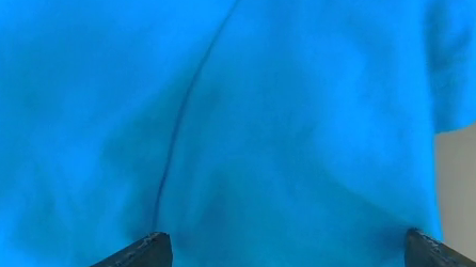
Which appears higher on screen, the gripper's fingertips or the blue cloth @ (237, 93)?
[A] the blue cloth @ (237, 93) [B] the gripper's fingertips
A
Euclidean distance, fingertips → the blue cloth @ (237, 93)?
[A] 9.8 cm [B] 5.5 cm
B
